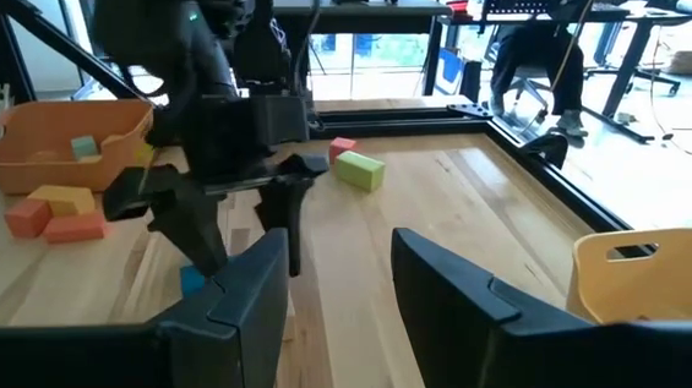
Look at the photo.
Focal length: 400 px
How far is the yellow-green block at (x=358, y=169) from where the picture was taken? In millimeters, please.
roughly 519 mm

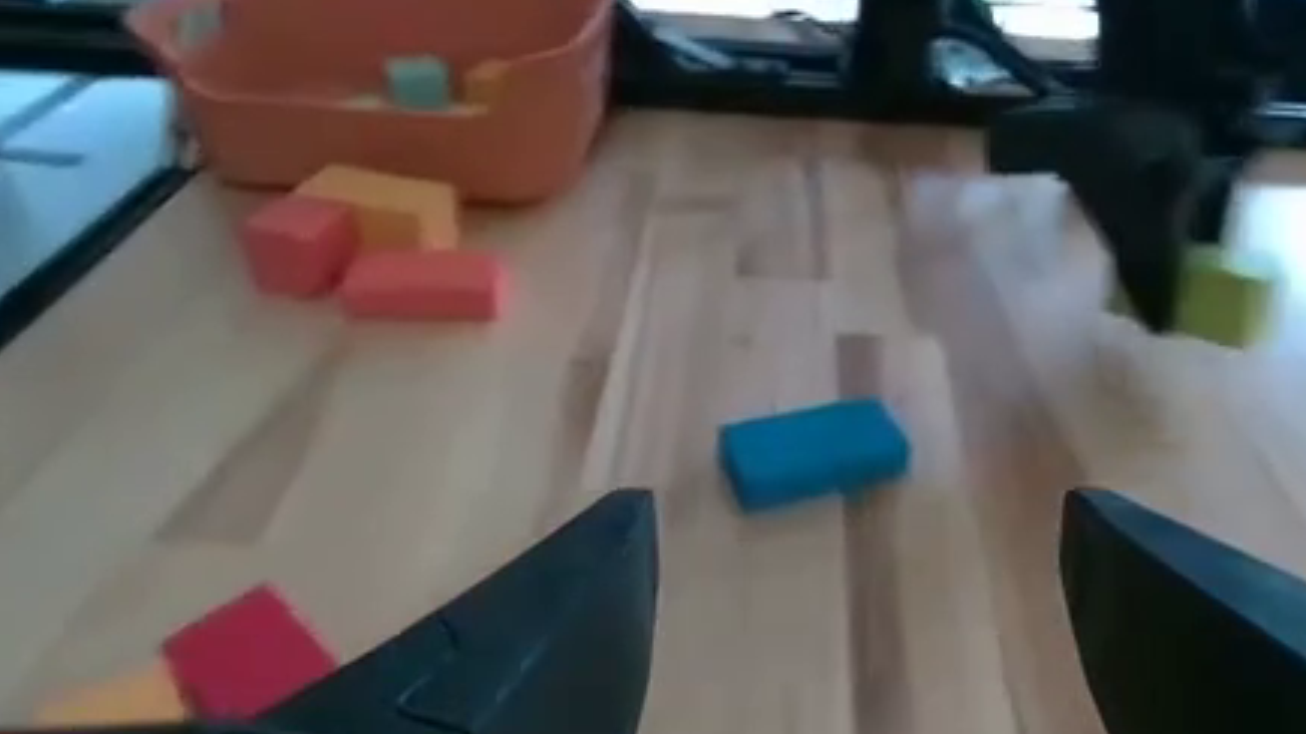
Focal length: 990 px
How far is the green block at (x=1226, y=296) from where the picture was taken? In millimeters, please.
roughly 376 mm

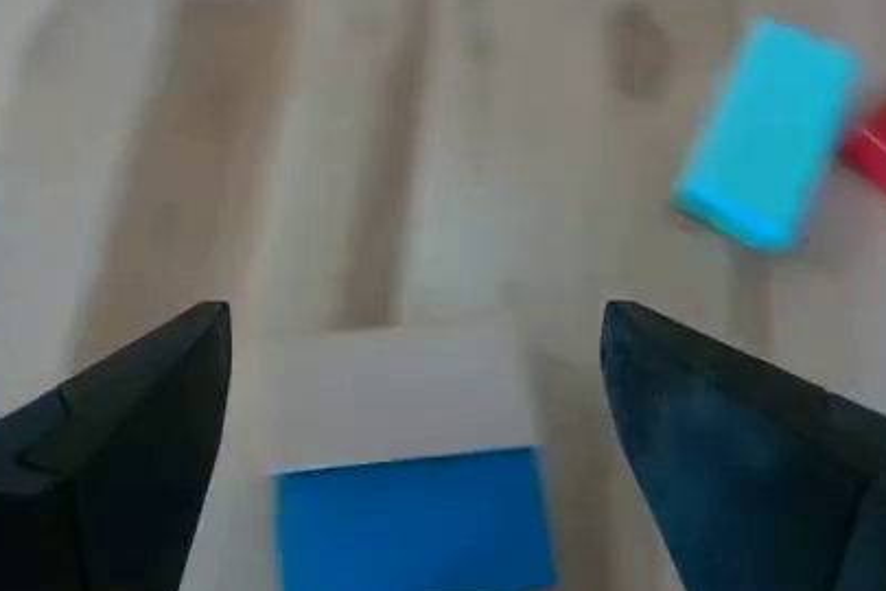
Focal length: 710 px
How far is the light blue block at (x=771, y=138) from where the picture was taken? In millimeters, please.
roughly 188 mm

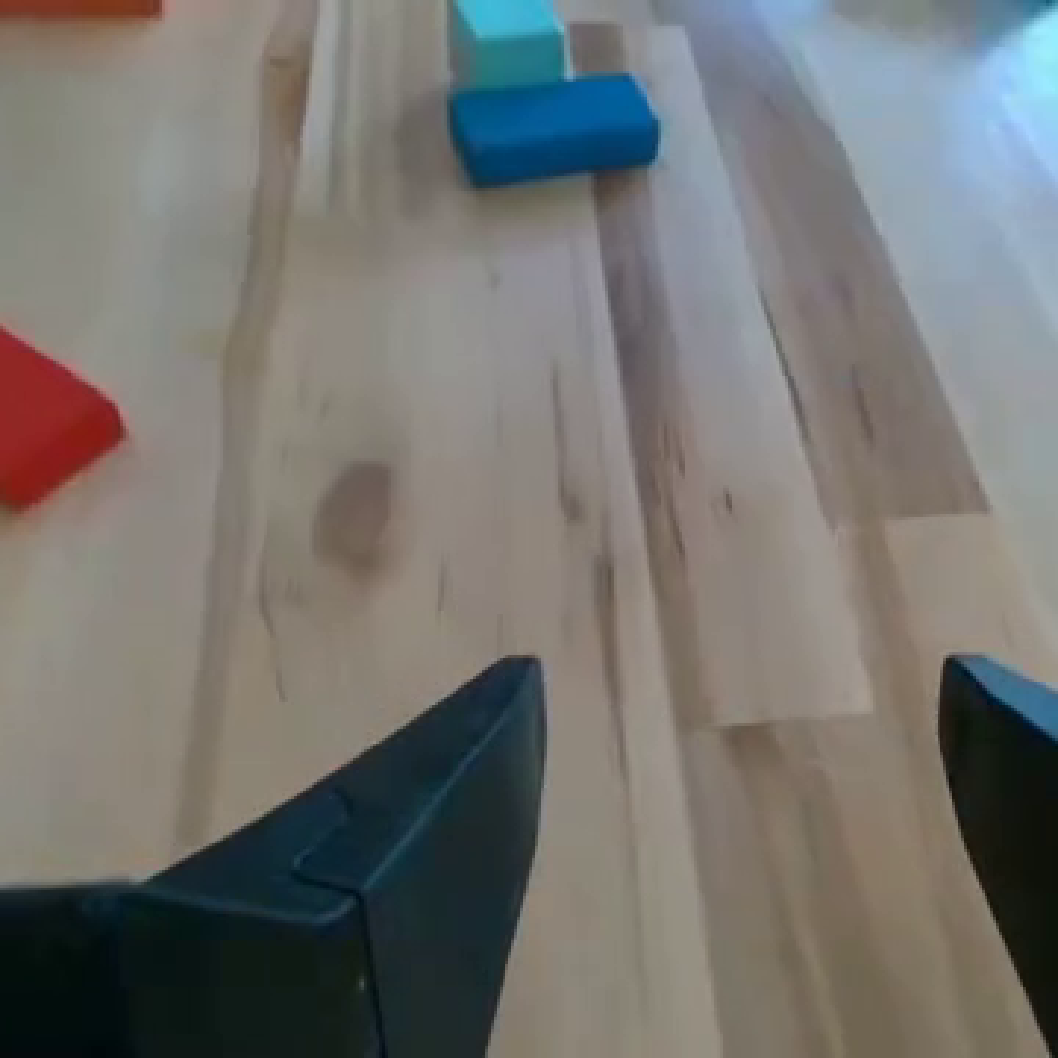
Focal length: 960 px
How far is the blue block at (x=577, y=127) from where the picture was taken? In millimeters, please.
roughly 288 mm

